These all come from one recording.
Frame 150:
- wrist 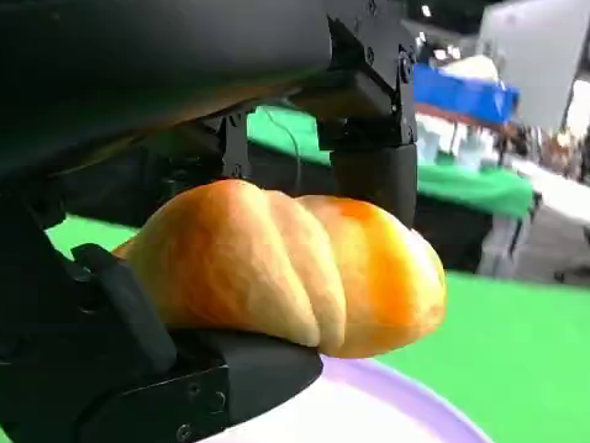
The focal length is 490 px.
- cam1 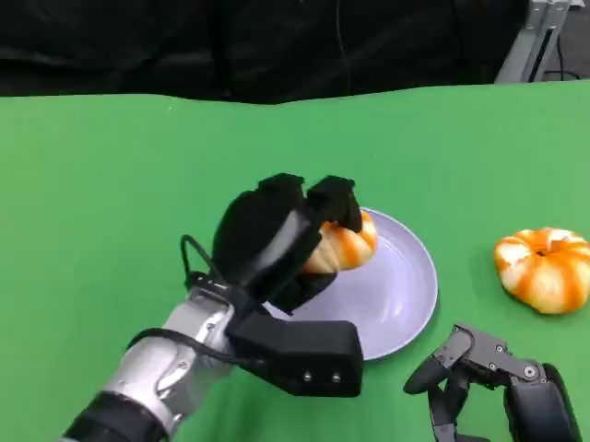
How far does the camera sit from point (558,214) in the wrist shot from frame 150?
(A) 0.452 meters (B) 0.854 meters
B
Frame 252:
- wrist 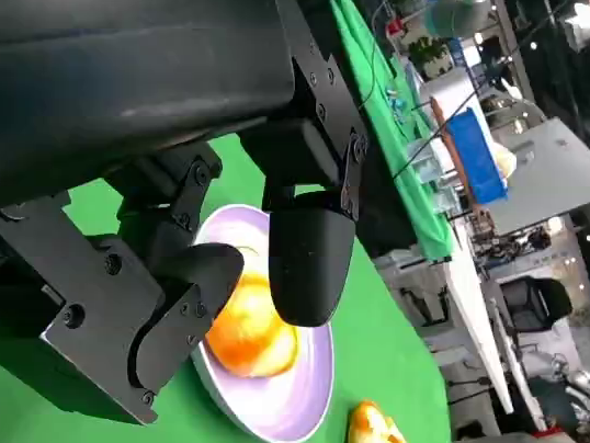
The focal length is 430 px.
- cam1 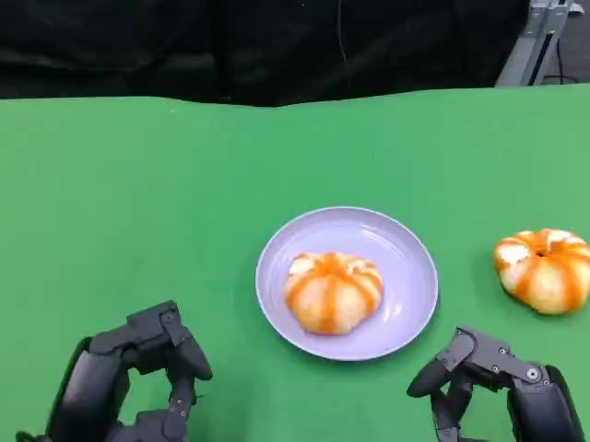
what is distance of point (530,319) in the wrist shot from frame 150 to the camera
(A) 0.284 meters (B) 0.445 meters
B
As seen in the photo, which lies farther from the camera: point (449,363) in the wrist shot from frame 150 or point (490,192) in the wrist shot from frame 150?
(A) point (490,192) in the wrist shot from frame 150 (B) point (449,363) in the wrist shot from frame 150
A
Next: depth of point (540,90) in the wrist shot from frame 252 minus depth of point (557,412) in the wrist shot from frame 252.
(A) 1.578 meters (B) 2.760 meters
B
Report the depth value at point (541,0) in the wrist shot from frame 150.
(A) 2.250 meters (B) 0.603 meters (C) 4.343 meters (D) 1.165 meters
D
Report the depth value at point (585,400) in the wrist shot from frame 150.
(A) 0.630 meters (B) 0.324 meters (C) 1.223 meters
B
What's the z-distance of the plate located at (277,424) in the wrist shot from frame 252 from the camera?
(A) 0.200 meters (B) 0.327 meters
B
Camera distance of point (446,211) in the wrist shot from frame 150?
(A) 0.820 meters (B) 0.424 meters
A
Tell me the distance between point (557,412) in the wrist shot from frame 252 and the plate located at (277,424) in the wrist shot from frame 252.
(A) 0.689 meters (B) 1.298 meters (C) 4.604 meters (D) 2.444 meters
D
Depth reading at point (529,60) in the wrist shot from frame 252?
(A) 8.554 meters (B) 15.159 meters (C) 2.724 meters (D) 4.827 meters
D
